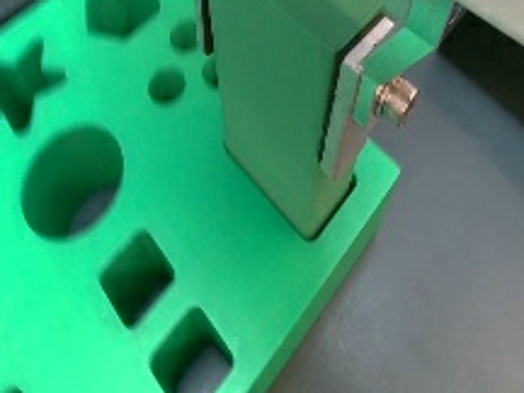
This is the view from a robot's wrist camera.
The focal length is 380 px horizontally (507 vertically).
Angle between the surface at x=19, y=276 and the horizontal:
1 degree
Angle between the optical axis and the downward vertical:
29 degrees
